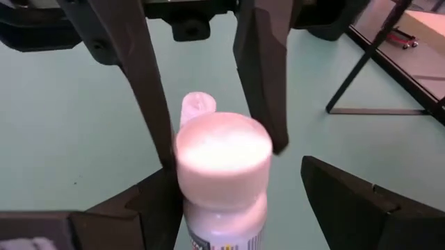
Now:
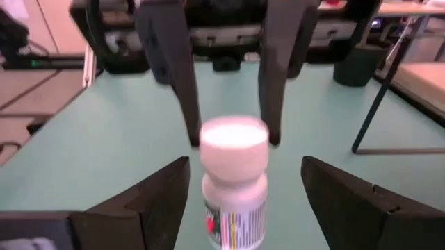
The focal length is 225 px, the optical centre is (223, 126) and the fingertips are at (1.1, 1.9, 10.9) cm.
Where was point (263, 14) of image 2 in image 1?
out of view
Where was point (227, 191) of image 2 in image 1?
[218, 219]
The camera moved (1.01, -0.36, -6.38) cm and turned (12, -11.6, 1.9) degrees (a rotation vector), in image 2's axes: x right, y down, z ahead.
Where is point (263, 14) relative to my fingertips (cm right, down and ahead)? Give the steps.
Same point in image 1: out of view, so can't triangulate
Depth ≈ 13.9 cm
Right of the camera = (x - centre x) * depth / focal length = (263 - 223) * 13.9 / 225 = 2.5 cm
Down from the camera = (y - centre y) * depth / focal length = (14 - 126) * 13.9 / 225 = -6.9 cm
Offset = (right, down, depth) - fingertips = (2.5, -6.9, 13.9) - (1.1, 1.9, 10.9) = (1.4, -8.8, 3.0) cm
Between the fingers? no
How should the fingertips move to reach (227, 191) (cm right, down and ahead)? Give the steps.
Same point in image 1: (218, 219)
Lens distortion: small
Corrected for the turn = (218, 219) rotated by (-12, 11.6, -1.9) degrees = (271, 282)
Disparity in y = 282 - 191 = 91 px
Pixels from centre = 282 - 126 = 156 px
Depth = (focal length * move down - pixels from centre * move ahead) / disparity = (225 * (-0.36) - 156 * (-6.38)) / 91 = (-81 - (-995.28)) / 91 = 914.28 / 91 = 10.0 cm
Right of the camera = (x - centre x) * depth / focal length = (227 - 223) * 10.0 / 225 = 0.2 cm
Down from the camera = (y - centre y) * depth / focal length = (191 - 126) * 10.0 / 225 = 2.9 cm
Offset = (right, down, depth) - fingertips = (0.2, 2.9, 10.0) - (1.1, 1.9, 10.9) = (-0.9, 1.0, -0.9) cm
Between the fingers? yes
